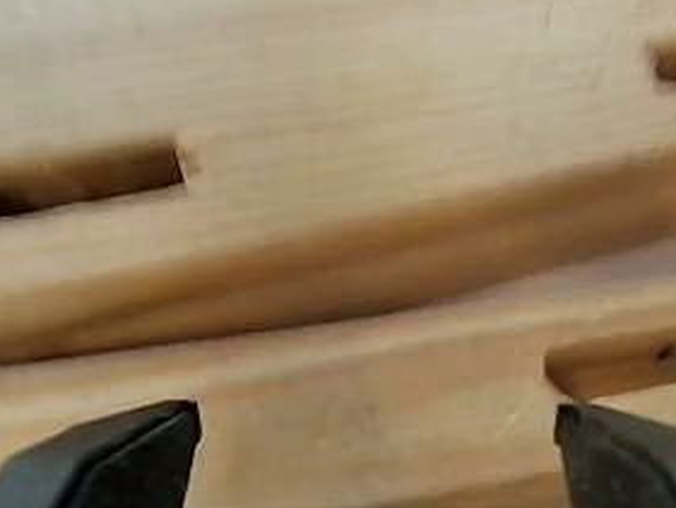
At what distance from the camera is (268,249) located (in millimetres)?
127

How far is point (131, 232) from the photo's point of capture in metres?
0.128

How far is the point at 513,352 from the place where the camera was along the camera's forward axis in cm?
12.0

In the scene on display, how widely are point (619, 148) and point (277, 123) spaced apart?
6.5cm

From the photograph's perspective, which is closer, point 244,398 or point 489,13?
point 244,398

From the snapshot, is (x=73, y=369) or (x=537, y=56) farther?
(x=537, y=56)

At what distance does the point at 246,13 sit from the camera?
166mm

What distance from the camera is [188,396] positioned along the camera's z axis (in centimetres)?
11.7

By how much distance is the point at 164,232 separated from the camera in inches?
5.04

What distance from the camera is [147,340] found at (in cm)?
12.9

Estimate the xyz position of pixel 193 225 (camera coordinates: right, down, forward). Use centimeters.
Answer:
(-2.4, -0.4, 12.9)

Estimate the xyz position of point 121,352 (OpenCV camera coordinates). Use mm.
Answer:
(-36, 17, 125)

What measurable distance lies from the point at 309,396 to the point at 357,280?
0.029 m

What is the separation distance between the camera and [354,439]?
110mm

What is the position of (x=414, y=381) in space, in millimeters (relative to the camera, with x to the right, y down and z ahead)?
(12, 21, 117)

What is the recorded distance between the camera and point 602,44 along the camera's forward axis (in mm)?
162

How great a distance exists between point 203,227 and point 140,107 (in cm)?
3.2

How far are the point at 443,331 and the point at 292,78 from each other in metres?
0.061

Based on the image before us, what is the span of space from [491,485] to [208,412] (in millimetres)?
46

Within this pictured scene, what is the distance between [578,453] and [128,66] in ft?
0.374
